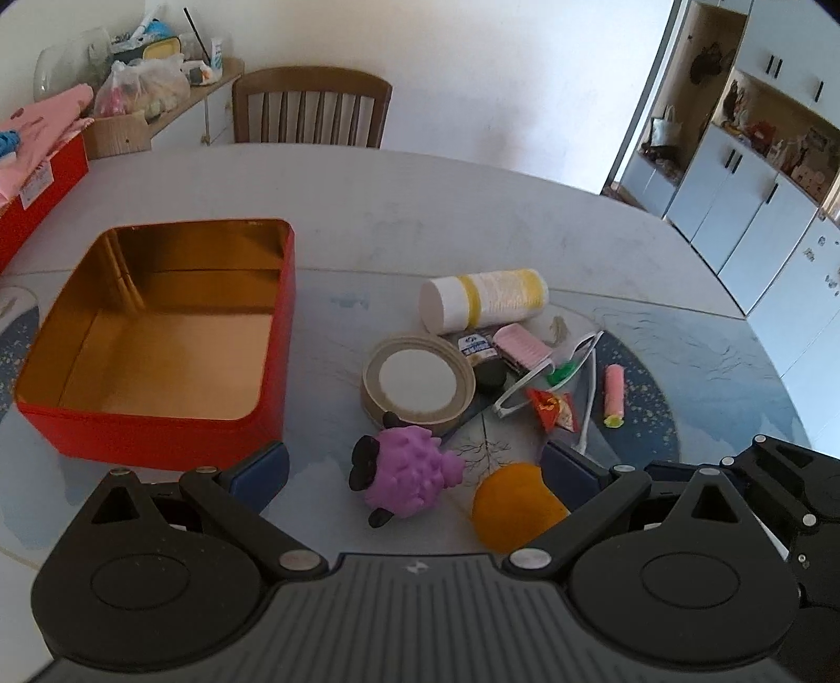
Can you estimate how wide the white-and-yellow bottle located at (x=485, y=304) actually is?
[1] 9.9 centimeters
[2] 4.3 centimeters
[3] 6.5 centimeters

[2]

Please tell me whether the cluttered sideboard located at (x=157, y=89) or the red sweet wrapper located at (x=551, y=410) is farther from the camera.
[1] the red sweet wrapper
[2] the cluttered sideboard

[2]

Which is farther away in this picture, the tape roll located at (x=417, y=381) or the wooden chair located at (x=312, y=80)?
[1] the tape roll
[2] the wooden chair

[2]

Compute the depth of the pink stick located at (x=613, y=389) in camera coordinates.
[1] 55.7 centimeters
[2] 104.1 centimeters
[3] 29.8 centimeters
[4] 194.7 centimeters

[3]

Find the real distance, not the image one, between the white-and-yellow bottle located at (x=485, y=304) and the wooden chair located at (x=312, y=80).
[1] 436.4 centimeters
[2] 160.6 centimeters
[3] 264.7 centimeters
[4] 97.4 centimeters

[4]

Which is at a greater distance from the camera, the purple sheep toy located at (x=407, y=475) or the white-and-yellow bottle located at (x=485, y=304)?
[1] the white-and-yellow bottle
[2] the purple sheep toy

[1]

